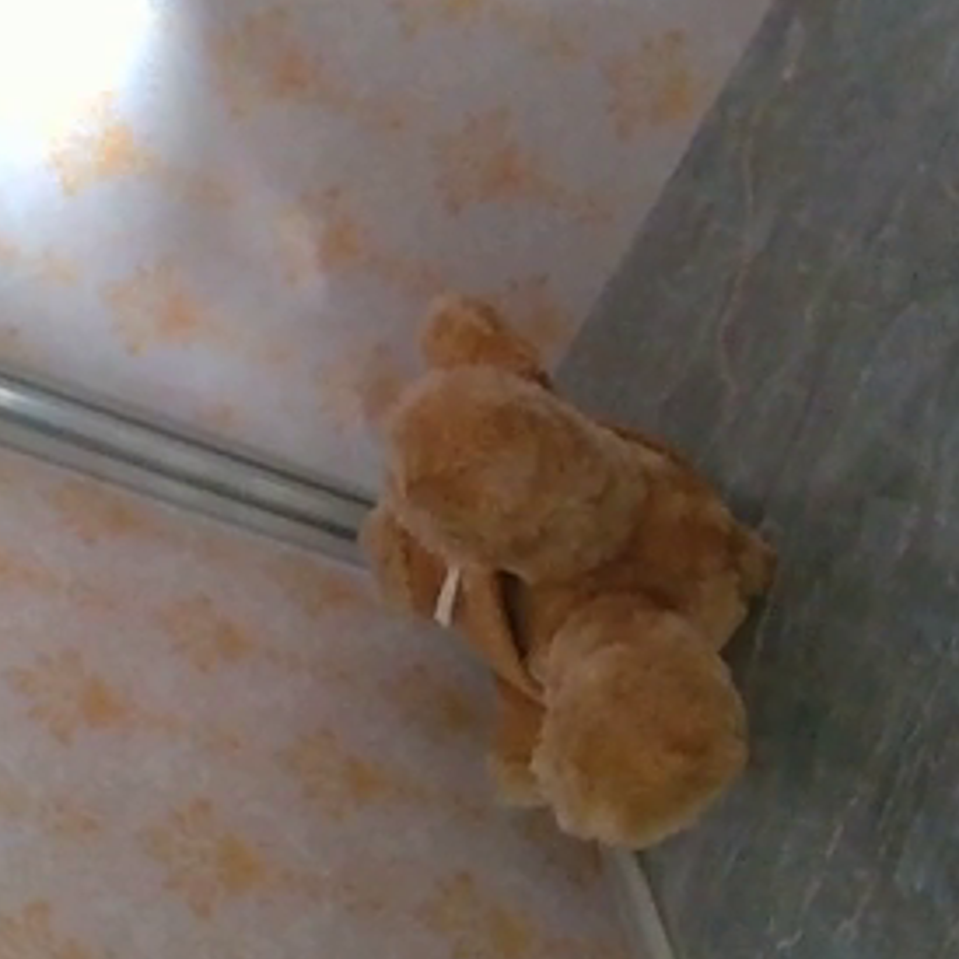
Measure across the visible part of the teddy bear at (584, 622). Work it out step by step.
Real size ~ 14.4 cm
Edges: (386, 466), (748, 752)
Size in the image = sqrt((748 - 386)**2 + (752 - 466)**2) = 461 px
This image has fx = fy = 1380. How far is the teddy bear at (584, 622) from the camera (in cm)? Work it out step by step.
Distance from the camera = focal length * real size / size in the image = 1380 * 14.4 / 461 = 43.1 cm
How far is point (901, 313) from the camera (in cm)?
50.9
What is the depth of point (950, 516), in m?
0.450
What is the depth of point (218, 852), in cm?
55.0
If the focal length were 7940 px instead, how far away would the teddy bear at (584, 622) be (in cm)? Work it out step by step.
Distance from the camera = focal length * real size / size in the image = 7940 * 14.4 / 461 = 248.0 cm
